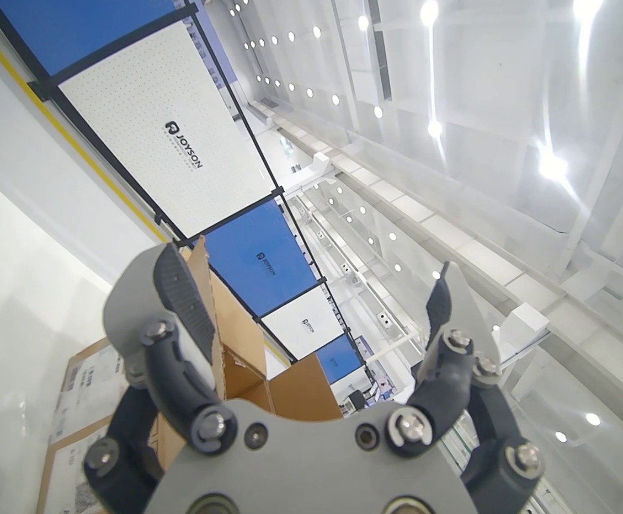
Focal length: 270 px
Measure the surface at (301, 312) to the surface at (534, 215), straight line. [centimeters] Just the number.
439
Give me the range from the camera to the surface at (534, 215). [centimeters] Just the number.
445
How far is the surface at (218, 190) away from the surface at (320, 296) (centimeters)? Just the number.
204
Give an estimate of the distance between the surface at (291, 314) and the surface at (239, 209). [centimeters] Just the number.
177
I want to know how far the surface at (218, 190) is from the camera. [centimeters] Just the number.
240
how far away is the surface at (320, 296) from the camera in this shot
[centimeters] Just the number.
374
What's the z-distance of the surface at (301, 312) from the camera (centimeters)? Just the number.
379
